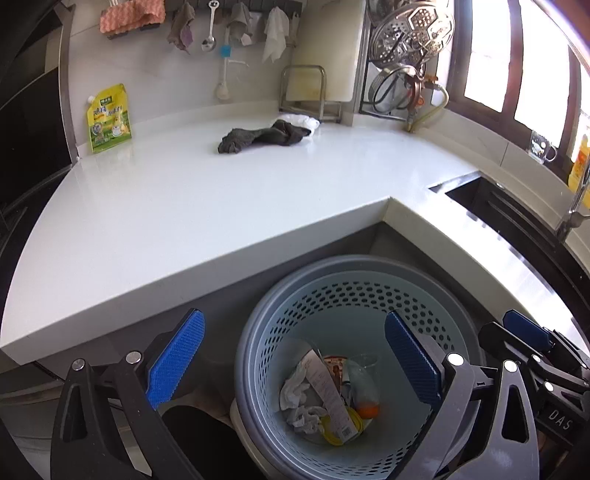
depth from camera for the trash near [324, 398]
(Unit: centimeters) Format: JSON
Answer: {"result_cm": 33.6}
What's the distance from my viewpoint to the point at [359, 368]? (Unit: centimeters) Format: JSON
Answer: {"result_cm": 37.6}
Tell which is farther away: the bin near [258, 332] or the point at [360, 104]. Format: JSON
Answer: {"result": "point at [360, 104]"}
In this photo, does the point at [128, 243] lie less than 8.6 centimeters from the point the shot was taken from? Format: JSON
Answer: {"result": false}
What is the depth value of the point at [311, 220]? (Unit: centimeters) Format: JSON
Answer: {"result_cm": 20.2}
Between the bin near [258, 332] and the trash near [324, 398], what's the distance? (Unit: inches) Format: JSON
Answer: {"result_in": 10.0}
